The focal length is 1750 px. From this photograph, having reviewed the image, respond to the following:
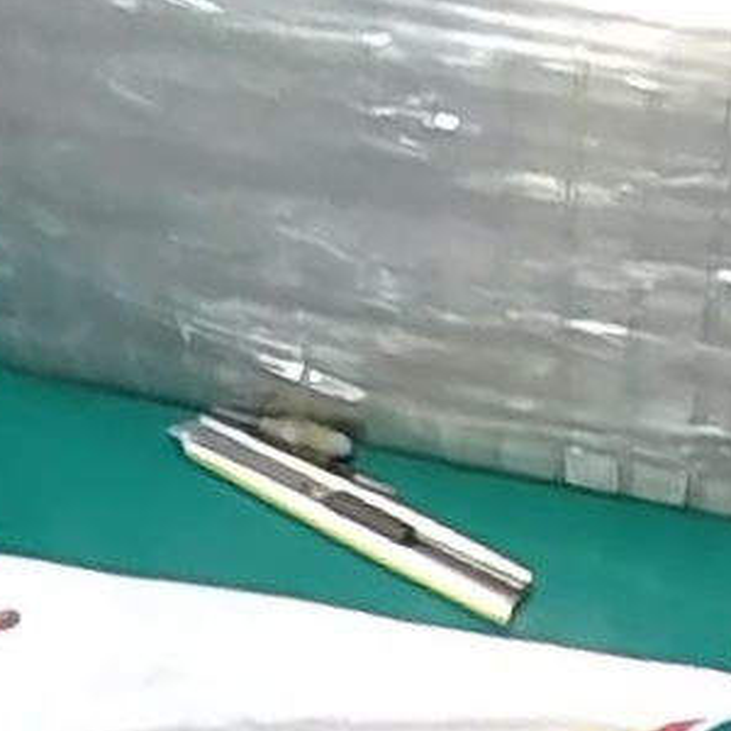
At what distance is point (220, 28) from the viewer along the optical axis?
18.73 inches

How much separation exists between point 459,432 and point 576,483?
39 mm

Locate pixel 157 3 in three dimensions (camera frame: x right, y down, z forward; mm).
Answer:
(-57, -98, 480)

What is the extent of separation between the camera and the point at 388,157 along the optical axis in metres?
0.48

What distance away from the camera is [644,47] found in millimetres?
449

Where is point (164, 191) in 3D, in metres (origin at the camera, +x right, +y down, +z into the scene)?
(-0.058, -0.051, 0.515)

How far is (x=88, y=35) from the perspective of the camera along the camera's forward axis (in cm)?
49.3

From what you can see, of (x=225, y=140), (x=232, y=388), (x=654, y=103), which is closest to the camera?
(x=654, y=103)

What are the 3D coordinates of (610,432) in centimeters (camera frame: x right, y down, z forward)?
(7.2, 2.0, 51.1)

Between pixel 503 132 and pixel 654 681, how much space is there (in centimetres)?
15.1

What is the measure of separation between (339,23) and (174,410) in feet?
0.50

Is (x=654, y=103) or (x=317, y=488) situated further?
(x=317, y=488)

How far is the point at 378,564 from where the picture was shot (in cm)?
50.7

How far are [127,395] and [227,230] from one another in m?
0.08

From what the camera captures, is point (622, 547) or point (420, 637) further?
point (622, 547)

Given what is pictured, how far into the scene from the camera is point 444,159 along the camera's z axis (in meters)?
0.48

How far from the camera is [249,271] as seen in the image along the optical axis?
521 mm

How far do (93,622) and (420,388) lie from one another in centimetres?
11.7

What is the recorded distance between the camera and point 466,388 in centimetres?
52.0

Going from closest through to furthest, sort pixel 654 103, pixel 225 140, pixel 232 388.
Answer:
1. pixel 654 103
2. pixel 225 140
3. pixel 232 388

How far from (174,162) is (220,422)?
0.09 meters

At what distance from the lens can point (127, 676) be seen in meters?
0.47
